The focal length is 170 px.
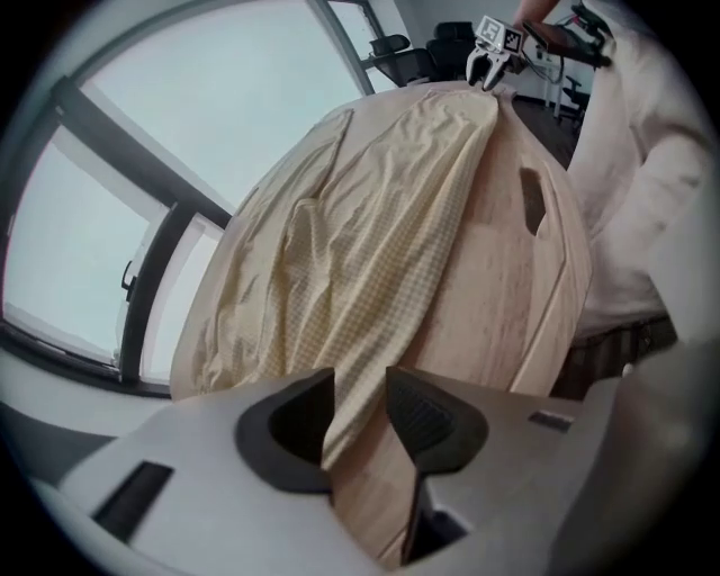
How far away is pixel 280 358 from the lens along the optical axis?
0.159 metres

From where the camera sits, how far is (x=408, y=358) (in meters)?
0.128

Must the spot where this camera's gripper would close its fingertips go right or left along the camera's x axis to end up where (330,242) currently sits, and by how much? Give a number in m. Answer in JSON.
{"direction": "left", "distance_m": 0.045}

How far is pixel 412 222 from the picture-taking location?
0.157 m

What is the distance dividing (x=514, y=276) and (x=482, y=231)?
5.4 cm

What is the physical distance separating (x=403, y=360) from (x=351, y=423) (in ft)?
0.230

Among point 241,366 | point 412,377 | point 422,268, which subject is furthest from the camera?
point 241,366

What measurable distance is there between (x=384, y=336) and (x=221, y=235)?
884 mm

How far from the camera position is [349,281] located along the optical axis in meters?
0.169

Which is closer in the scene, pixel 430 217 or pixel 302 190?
pixel 430 217

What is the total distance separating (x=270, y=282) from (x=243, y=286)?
0.099m

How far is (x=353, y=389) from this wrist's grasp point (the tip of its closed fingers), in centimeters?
4.1

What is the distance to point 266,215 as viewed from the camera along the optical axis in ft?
1.081

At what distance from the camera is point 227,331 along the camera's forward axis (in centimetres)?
21.1

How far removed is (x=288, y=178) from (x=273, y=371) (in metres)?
0.427

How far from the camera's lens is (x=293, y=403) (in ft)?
0.218

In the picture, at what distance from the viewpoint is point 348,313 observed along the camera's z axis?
0.144 metres

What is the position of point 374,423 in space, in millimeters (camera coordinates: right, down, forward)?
(10, 114, 117)

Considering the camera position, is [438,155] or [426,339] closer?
[426,339]

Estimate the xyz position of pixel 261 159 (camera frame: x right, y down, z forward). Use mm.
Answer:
(-537, -687, 701)

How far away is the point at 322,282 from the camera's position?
0.175 meters

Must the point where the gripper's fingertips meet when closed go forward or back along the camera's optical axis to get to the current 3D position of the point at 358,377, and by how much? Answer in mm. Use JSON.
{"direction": "forward", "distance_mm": 22}

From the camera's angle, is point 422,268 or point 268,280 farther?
point 268,280

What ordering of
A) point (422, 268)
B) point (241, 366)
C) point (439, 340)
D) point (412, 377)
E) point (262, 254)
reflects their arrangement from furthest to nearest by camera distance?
point (262, 254) > point (241, 366) > point (422, 268) > point (439, 340) > point (412, 377)

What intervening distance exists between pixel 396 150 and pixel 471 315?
27.3 cm

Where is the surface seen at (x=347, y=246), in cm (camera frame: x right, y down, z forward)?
(-1.6, -4.5, 18.8)

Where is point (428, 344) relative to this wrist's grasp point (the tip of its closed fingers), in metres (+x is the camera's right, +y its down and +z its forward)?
(0.045, -0.007, 0.016)
